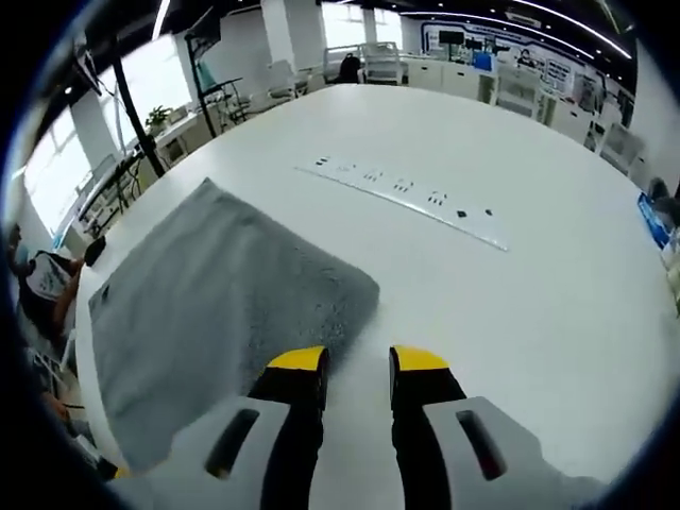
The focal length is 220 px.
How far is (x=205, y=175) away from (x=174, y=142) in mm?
3871

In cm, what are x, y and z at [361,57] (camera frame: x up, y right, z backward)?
(239.0, 11.9, -206.8)

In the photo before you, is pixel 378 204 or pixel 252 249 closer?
pixel 252 249

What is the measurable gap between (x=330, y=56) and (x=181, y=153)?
9.603 ft

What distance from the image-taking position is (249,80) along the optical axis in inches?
126.59

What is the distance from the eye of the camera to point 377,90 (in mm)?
630

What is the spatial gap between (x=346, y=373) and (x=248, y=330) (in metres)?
0.081

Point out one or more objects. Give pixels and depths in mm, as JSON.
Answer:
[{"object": "towel", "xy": [213, 319], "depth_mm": 160}, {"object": "bare table", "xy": [510, 308], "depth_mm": 142}]

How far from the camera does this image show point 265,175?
1.020ft

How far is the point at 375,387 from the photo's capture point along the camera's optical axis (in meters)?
0.125

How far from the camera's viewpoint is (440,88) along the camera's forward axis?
1891 mm

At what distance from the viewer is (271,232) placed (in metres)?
0.218

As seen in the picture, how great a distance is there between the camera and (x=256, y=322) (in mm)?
156

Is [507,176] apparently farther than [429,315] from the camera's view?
Yes

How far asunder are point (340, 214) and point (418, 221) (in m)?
0.080

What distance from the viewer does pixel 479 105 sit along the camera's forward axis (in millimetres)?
495

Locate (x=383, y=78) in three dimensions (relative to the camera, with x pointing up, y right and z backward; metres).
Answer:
(2.042, 0.369, -2.116)

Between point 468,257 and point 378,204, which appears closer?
point 468,257
